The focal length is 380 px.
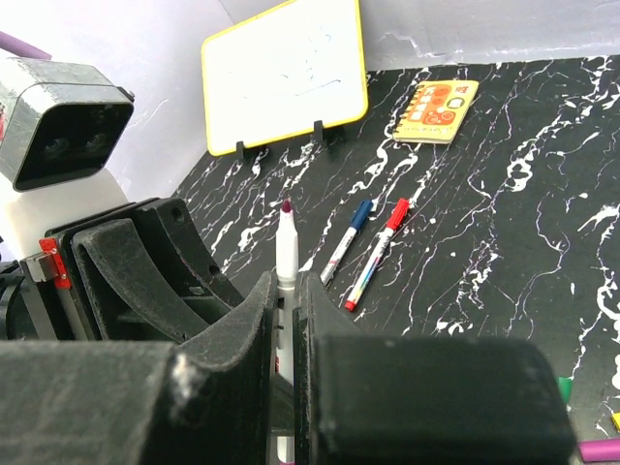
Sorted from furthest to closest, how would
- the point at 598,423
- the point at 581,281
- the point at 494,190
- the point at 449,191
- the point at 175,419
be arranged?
the point at 449,191 > the point at 494,190 > the point at 581,281 > the point at 598,423 > the point at 175,419

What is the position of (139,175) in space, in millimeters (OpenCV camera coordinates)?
(-315, -111, 696)

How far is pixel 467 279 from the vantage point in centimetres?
35.3

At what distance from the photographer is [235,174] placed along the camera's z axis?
2.121 feet

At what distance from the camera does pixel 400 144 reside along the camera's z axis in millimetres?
495

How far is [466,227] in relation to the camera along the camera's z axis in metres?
0.383

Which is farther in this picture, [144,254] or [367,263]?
[367,263]

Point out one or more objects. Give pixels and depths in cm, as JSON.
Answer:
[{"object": "red-capped pen", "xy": [377, 254], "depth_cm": 40.7}, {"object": "blue-capped pen", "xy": [348, 241], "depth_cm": 43.7}]

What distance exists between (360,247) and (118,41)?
534mm

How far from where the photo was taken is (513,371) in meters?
0.032

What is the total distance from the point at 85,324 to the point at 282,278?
0.254 ft

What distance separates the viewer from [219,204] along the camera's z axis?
0.620m

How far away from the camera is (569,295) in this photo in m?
0.304

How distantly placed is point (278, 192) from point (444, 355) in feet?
1.764

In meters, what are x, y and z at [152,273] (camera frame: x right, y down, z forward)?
(-0.064, 0.015, 0.153)

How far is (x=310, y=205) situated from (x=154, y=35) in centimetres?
43.6

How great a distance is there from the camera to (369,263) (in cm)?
40.3

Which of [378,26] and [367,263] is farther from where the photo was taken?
[378,26]
